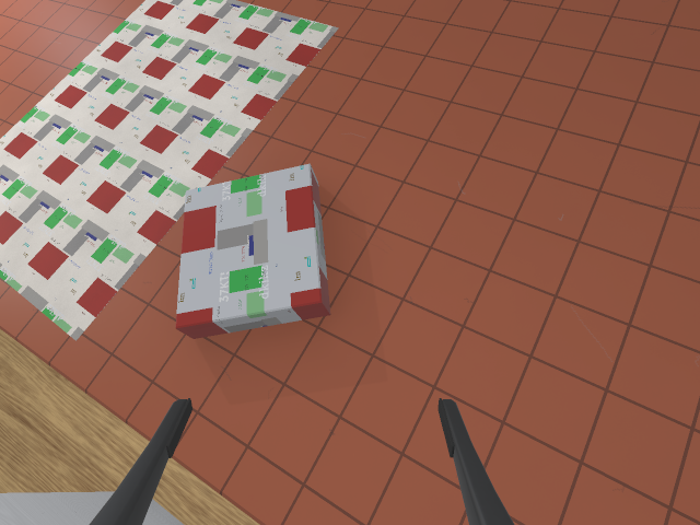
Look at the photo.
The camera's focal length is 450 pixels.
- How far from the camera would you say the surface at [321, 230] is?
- 273 mm
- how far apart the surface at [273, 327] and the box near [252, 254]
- 44 mm
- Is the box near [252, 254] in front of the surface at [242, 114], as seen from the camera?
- yes
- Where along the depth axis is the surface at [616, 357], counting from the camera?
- 216 mm
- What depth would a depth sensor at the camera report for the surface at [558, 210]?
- 255 mm
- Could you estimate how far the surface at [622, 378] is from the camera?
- 211 mm
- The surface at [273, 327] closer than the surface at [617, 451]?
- no
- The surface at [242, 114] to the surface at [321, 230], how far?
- 130 mm
